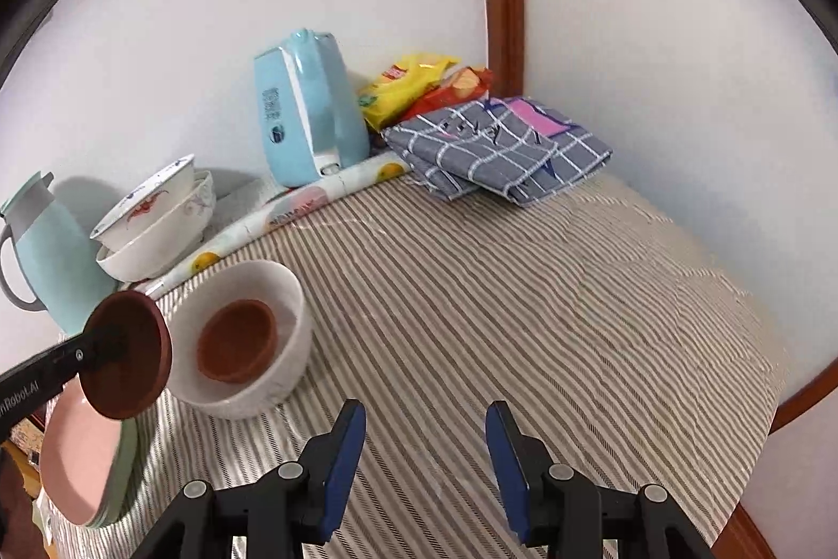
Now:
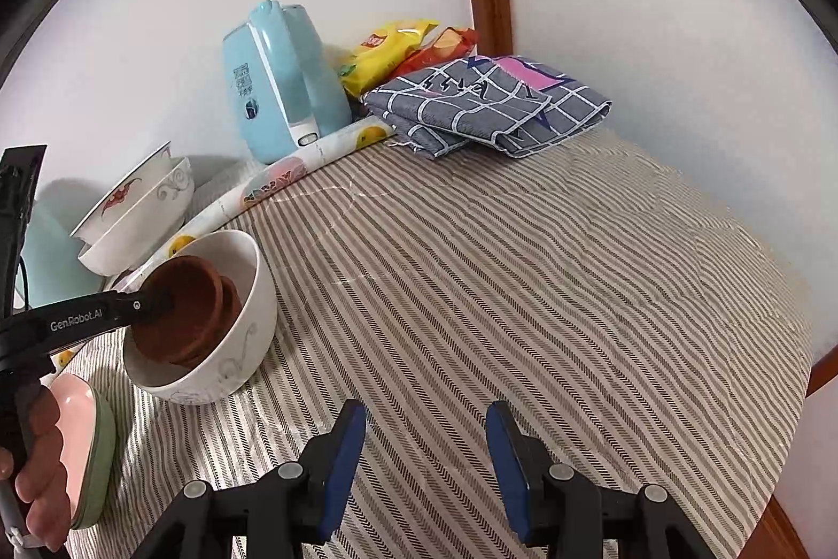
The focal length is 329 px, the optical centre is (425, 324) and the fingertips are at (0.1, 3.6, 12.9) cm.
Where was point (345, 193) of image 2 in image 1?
[366, 228]
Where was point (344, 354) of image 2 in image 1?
[371, 383]
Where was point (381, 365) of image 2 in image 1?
[404, 393]
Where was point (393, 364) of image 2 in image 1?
[414, 393]
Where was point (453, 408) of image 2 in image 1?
[463, 430]
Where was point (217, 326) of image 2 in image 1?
[261, 350]
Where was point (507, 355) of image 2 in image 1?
[509, 388]
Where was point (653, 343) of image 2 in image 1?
[631, 382]
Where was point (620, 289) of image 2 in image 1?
[606, 334]
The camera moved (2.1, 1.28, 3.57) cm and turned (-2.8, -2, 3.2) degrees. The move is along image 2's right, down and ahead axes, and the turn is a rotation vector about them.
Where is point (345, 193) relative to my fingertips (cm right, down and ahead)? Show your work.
Same point in image 1: (366, 228)
Lens distortion: too large to triangulate
Depth ≈ 29.4 cm
Right of the camera ≈ -7.7 cm
Down from the camera ≈ -12.6 cm
From the fingertips = (right, down, depth) - fingertips = (-7.7, -12.6, 29.4) - (0.1, 3.6, 12.9) = (-7.8, -16.2, 16.5) cm
Between the fingers? no
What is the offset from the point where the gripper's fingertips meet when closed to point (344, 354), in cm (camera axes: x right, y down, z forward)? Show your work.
Same point in image 1: (371, 383)
Lens distortion: small
With the camera's turn undone = (371, 383) rotated by (2.8, 2, -3.2) degrees = (386, 369)
Shift in x = 386 - 344 = 42 px
Pixels from centre = 386 - 425 = -39 px
Depth = (focal length × move right - pixels from centre × move ahead) / shift = (329 × 2.1 - (-39) × 3.57) / 42 = (690.9 - (-139.23)) / 42 = 830.13 / 42 = 19.8 cm
Right of the camera = (x - centre x) × depth / focal length = (344 - 425) × 19.8 / 329 = -4.9 cm
Down from the camera = (y - centre y) × depth / focal length = (354 - 324) × 19.8 / 329 = 1.8 cm
From the fingertips = (right, down, depth) - fingertips = (-4.9, 1.8, 19.8) - (0.1, 3.6, 12.9) = (-5.0, -1.8, 6.9) cm
Between the fingers? no
